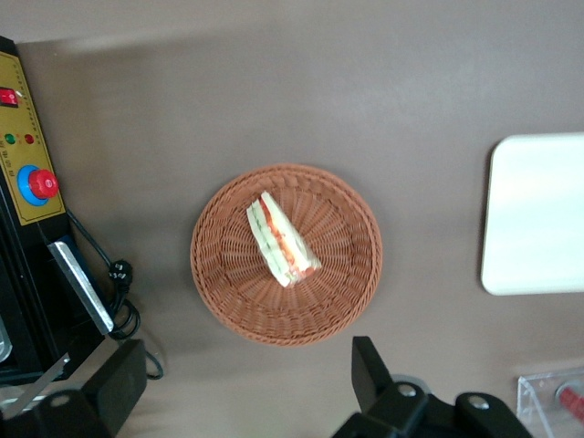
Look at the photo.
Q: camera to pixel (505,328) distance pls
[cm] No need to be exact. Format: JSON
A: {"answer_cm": 64}
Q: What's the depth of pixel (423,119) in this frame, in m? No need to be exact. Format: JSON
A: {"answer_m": 0.55}
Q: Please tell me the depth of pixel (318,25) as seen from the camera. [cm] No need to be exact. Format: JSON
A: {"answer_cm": 52}
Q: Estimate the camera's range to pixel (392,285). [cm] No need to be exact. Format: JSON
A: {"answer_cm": 61}
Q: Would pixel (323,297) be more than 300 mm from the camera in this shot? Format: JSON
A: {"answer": true}
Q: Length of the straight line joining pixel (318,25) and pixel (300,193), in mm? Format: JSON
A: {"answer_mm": 251}
